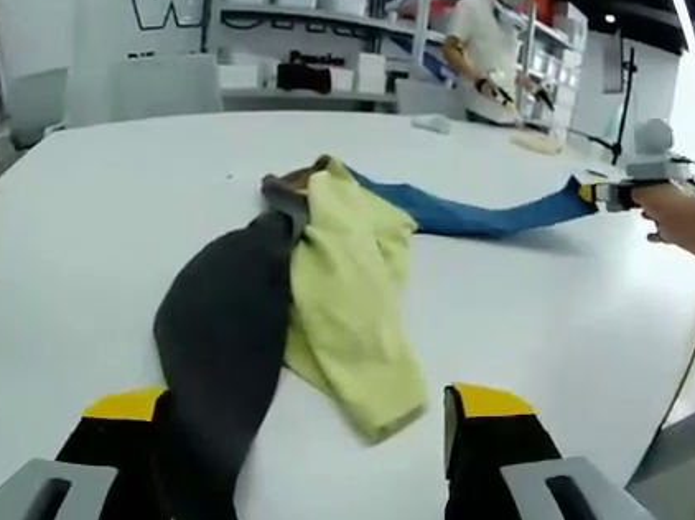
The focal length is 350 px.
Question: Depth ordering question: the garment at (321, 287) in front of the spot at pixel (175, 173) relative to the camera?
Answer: Yep.

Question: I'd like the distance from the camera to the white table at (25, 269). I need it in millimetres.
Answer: Approx. 250 millimetres.

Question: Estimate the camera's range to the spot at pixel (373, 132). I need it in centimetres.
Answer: Approx. 90 centimetres.

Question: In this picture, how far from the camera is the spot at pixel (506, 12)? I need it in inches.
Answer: Approx. 48 inches.

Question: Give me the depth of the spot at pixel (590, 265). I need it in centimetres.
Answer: Approx. 42 centimetres.

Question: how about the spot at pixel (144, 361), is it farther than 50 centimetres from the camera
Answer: Nope.

